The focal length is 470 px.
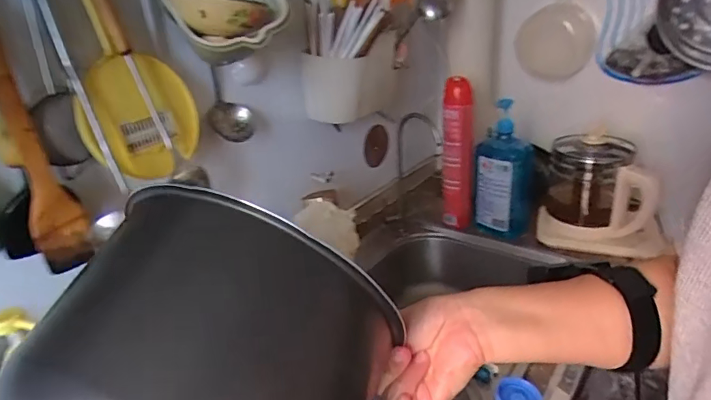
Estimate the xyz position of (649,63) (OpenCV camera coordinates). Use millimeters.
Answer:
(599, -278, 947)

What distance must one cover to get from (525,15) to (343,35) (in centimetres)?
51.7

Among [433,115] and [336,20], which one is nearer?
[336,20]

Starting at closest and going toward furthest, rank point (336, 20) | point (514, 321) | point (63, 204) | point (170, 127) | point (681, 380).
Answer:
point (681, 380) < point (514, 321) < point (63, 204) < point (170, 127) < point (336, 20)

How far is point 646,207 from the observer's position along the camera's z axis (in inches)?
34.32

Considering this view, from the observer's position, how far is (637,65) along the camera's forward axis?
0.952 m

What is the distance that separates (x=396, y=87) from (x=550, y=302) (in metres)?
0.753

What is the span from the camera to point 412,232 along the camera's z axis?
1068 millimetres

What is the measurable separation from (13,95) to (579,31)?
1117 mm

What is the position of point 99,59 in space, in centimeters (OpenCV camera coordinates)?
(-32.1, -17.6, 58.3)

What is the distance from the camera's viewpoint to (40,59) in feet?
1.743

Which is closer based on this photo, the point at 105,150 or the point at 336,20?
the point at 105,150

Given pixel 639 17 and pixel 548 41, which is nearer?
pixel 639 17

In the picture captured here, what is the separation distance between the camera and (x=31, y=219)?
52.4 centimetres

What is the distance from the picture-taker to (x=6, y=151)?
19.90 inches

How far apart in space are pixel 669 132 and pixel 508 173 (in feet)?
1.560

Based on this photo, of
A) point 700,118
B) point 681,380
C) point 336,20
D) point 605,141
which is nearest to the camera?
point 681,380

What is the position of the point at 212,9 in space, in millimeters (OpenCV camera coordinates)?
(-169, -225, 550)

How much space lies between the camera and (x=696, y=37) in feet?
3.084

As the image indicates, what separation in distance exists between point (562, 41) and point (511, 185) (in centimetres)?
40.4

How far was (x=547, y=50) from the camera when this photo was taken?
3.614 feet

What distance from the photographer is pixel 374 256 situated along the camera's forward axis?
3.344 feet

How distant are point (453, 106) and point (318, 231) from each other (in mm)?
402
